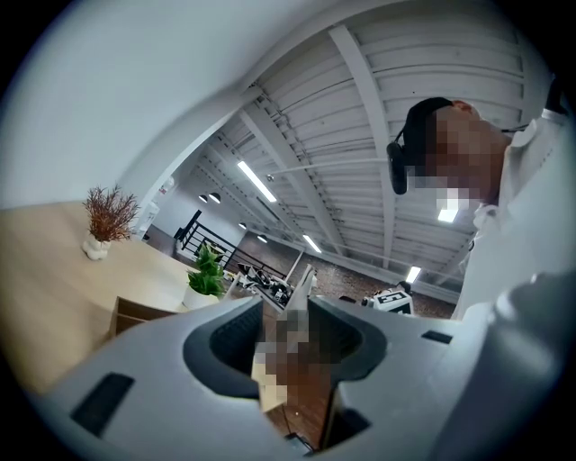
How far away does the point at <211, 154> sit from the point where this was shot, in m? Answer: 3.5m
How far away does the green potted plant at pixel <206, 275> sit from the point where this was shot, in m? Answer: 0.5m
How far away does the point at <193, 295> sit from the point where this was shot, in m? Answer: 0.5m
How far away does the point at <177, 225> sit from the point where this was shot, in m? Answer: 3.9m
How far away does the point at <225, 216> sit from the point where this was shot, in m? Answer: 4.4m
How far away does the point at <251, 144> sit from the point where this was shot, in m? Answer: 2.6m
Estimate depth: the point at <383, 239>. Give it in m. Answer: 3.0m
